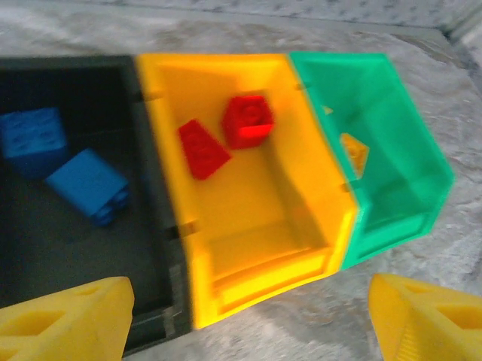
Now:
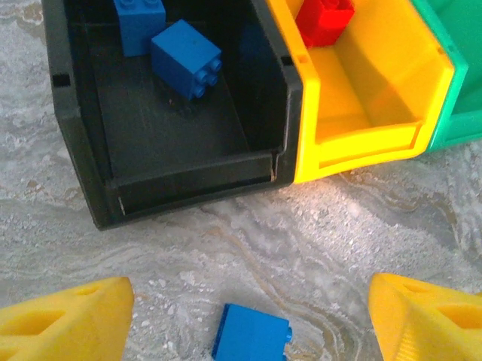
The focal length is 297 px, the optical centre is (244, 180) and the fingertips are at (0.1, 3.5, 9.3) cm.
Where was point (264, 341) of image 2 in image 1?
out of view
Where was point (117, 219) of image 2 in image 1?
out of view
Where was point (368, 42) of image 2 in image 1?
[287, 156]
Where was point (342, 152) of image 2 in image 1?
[245, 294]
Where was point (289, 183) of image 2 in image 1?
[188, 332]
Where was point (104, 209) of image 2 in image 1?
out of view
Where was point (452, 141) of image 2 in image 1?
[365, 257]
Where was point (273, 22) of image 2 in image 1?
[162, 184]
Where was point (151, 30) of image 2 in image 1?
[50, 163]
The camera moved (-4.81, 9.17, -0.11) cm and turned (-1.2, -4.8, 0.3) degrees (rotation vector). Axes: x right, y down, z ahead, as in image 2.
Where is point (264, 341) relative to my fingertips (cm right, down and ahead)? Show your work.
In image 1: out of view, so can't triangulate
Estimated depth ≈ 17.0 cm
Right of the camera = (x - centre x) × depth / focal length = (264 - 244) × 17.0 / 297 = 1.1 cm
Down from the camera = (y - centre y) × depth / focal length = (341 - 180) × 17.0 / 297 = 9.2 cm
Offset = (right, down, depth) - fingertips = (1.1, 9.2, 17.0) - (0.1, 3.5, 9.3) = (1.0, 5.7, 7.7) cm
Between the fingers? no
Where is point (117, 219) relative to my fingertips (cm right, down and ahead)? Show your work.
In image 1: out of view, so can't triangulate
Estimated depth ≈ 15.4 cm
Right of the camera = (x - centre x) × depth / focal length = (117 - 244) × 15.4 / 297 = -6.6 cm
Down from the camera = (y - centre y) × depth / focal length = (219 - 180) × 15.4 / 297 = 2.0 cm
Offset = (right, down, depth) - fingertips = (-6.6, 2.0, 15.4) - (0.1, 3.5, 9.3) = (-6.7, -1.5, 6.1) cm
Between the fingers? no
